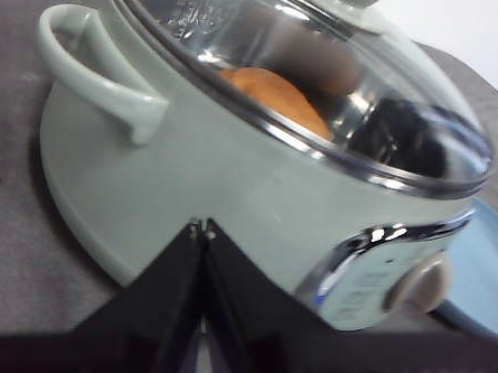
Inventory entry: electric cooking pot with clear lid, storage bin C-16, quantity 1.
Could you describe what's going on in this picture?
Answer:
A pale green cooking pot with a clear lid sits on a grey surface, seen at a tilt from close up. Something rounded and orange-brown shows through the lid, and part of a blue object lies to the right. Dark gripper fingers reach in from the bottom edge.
would 17 centimeters of forward travel leave the gripper short of the steamer at (194, 188)
Answer:
No
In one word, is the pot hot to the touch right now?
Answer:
Unknown
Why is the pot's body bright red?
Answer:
It isn't red; it's pale green.
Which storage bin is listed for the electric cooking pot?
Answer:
The pot is listed in storage bin C-16.
